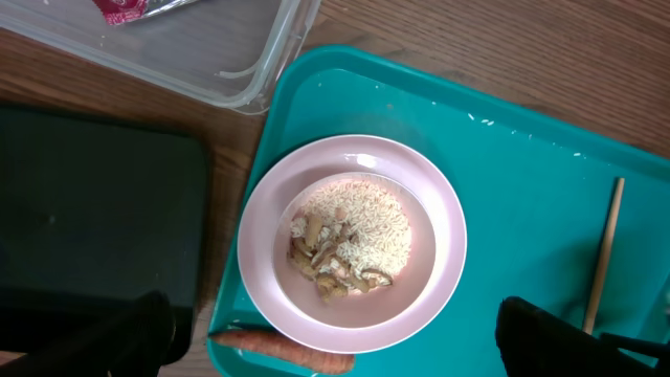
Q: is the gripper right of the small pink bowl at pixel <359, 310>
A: No.
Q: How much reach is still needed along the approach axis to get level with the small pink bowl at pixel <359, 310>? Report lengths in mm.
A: 132 mm.
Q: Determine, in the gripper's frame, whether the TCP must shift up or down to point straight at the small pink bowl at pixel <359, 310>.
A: Down.
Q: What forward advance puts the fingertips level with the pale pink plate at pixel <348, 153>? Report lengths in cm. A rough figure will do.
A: 18 cm.
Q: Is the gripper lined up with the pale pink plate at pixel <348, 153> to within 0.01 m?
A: No.
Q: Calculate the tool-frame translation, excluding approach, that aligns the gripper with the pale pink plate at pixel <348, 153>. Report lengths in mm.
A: Right 10 mm and down 20 mm.
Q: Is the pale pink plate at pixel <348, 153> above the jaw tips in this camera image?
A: Yes.
